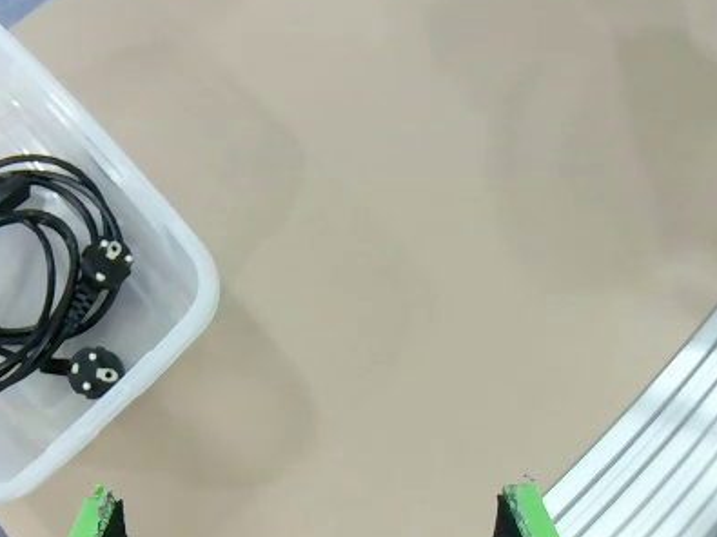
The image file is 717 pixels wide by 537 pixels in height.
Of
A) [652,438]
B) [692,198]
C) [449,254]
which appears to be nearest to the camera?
[449,254]

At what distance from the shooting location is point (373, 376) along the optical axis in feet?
1.559

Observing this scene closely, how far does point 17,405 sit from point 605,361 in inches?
17.88

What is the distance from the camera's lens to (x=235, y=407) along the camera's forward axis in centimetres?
46.0

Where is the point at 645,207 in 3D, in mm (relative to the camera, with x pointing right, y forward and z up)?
(247, 531, 56)

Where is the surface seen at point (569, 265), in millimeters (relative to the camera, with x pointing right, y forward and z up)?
(169, 511, 4)

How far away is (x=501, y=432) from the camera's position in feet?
1.554

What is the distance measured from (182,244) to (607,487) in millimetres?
498

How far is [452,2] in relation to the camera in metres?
0.562

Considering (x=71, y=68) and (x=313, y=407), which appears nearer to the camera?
(x=313, y=407)

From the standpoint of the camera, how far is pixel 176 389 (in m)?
0.459

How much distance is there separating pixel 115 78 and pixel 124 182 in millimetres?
187

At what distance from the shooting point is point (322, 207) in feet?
1.649

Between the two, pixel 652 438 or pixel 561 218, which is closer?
pixel 561 218

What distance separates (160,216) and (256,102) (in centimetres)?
18.7

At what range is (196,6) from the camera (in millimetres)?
540

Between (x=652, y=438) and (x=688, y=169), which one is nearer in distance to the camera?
(x=688, y=169)

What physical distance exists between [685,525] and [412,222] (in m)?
0.454

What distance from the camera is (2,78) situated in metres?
0.481

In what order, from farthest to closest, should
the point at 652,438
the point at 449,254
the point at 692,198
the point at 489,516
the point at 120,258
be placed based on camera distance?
the point at 652,438
the point at 692,198
the point at 449,254
the point at 489,516
the point at 120,258

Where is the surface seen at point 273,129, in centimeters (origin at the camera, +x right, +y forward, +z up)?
(-6.7, 51.5, 11.1)

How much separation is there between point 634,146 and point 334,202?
0.891 ft

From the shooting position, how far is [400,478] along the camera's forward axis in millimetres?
459
